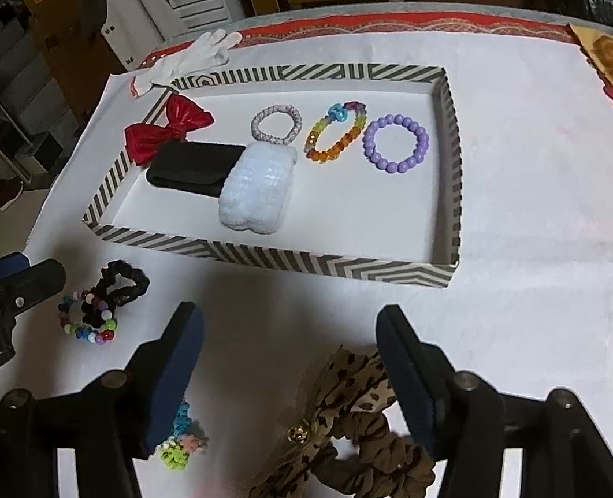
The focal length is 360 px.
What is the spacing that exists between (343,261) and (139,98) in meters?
0.431

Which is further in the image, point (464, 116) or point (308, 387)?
point (464, 116)

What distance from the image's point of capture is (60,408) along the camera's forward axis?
65 millimetres

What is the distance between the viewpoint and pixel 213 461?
20.7cm

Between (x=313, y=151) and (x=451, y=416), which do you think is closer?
(x=451, y=416)

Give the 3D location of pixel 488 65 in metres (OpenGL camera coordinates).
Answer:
(0.234, 0.224, -0.360)

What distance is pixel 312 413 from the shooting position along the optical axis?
19.7 cm

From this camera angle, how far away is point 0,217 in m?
1.692

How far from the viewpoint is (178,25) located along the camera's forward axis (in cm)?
86.7

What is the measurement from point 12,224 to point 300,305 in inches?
88.59

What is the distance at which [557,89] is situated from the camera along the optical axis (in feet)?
1.055

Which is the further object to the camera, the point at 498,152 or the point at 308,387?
the point at 498,152

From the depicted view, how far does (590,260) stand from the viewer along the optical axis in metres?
0.223

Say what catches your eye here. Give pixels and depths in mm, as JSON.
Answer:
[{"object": "leopard scrunchie", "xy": [349, 442], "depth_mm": 200}]

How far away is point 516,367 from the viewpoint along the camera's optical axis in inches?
7.98

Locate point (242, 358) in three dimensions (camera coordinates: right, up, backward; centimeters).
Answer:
(-4.5, -7.9, -24.3)

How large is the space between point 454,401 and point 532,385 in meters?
0.180

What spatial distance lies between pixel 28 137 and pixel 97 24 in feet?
4.860
